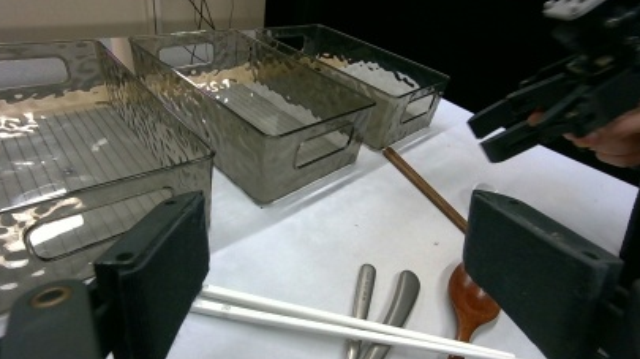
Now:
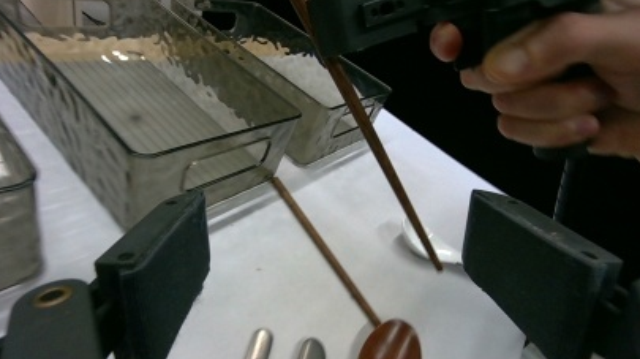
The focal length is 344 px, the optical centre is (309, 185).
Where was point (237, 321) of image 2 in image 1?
[347, 259]
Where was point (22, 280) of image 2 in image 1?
hidden
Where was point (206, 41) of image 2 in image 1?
[290, 60]
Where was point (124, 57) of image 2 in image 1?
[227, 83]
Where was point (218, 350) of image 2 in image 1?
[336, 277]
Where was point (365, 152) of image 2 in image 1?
[431, 136]
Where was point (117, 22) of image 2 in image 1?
[218, 58]
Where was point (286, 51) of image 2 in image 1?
[349, 61]
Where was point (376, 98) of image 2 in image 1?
[437, 86]
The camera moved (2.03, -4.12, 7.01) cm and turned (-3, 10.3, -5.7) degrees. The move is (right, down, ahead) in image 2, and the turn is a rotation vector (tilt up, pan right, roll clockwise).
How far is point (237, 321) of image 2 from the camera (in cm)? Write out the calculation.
Same point in image 1: (347, 259)
Lens distortion: small
Corrected for the turn = (347, 259) rotated by (3, -10.3, 5.7) degrees = (278, 241)
Disparity in y = 241 - 321 = -80 px
Pixels from centre = 241 - 185 = 56 px
Depth = (focal length * move down - pixels from centre * move ahead) / disparity = (344 * (-4.12) - 56 * 7.01) / (-80) = (-1417.28 - 392.56) / (-80) = -1809.84 / (-80) = 22.6 cm
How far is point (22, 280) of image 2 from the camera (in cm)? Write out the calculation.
Same point in image 1: hidden, so can't triangulate
Depth by eye: about 19.1 cm
